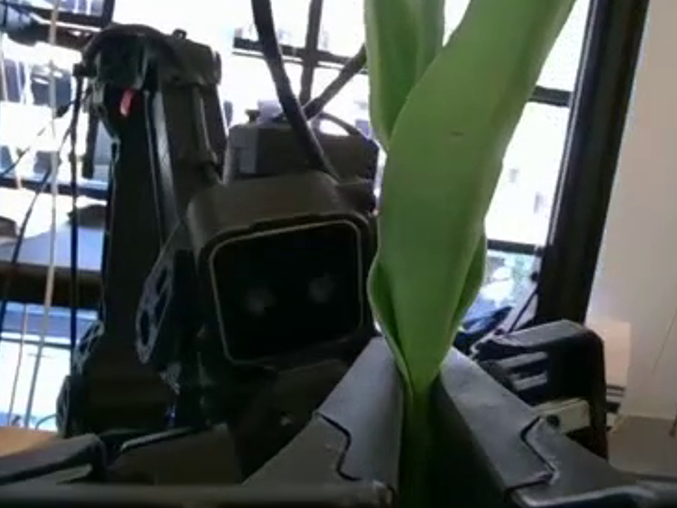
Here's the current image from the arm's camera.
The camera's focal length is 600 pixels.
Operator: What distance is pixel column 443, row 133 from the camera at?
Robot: Close to 0.090m.
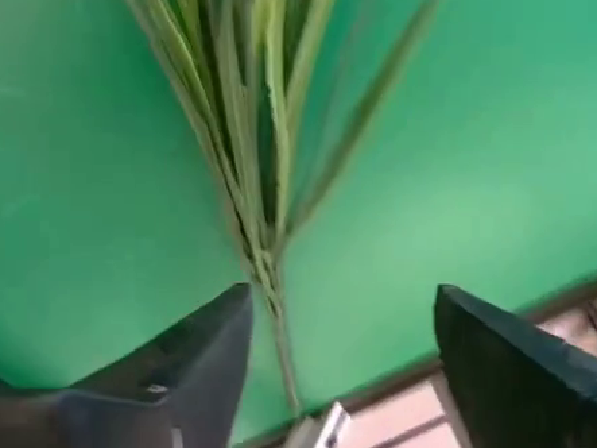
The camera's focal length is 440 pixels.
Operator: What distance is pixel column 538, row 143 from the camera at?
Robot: Close to 0.175m.
